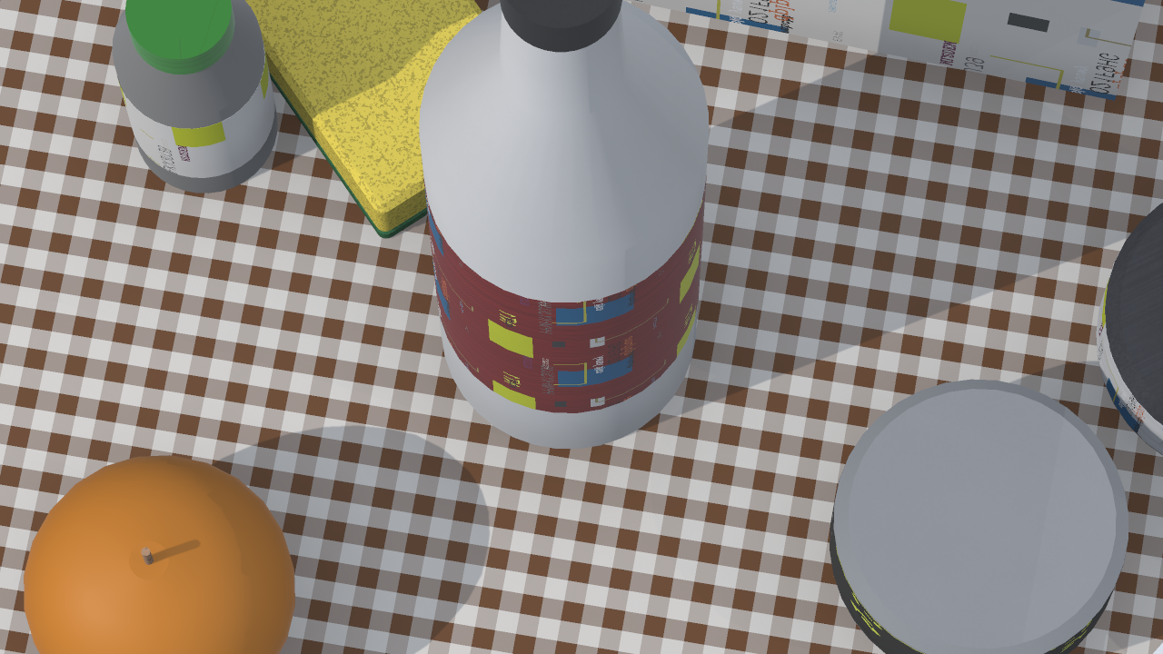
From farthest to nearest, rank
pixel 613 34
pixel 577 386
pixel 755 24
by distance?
pixel 755 24 > pixel 577 386 > pixel 613 34

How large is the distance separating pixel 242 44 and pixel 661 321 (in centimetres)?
14.9

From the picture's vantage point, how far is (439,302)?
141.2 cm

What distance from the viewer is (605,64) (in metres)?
1.216

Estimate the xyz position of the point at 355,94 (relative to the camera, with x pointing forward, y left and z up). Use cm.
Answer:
(146.2, 6.7, 6.9)

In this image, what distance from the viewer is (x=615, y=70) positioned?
1228 mm

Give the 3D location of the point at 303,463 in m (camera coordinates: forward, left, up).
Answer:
(1.459, 0.082, -0.040)

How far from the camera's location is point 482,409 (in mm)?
1455

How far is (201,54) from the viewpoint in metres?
1.388

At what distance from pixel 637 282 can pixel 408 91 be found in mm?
170

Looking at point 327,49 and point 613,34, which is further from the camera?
point 327,49

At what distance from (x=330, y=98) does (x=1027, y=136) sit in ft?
0.690

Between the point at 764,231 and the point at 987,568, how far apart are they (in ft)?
0.436

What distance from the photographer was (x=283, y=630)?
140.2 cm

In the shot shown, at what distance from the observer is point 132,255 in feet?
4.848

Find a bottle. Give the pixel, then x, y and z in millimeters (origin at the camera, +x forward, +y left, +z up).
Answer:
[566, 215], at (1267, 4, 29)

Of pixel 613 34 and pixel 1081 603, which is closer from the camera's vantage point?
pixel 613 34

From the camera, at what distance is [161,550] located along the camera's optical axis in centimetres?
137.8
